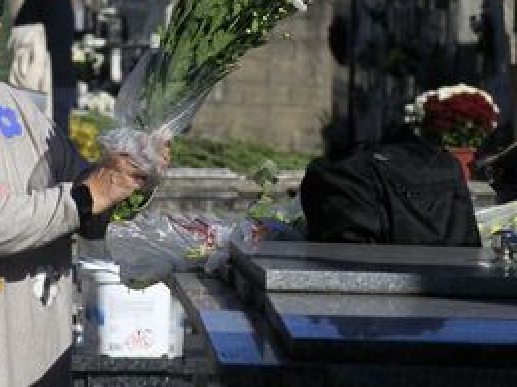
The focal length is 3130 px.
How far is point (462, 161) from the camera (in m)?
13.68
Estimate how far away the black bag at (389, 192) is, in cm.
693.2
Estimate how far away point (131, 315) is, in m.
8.72
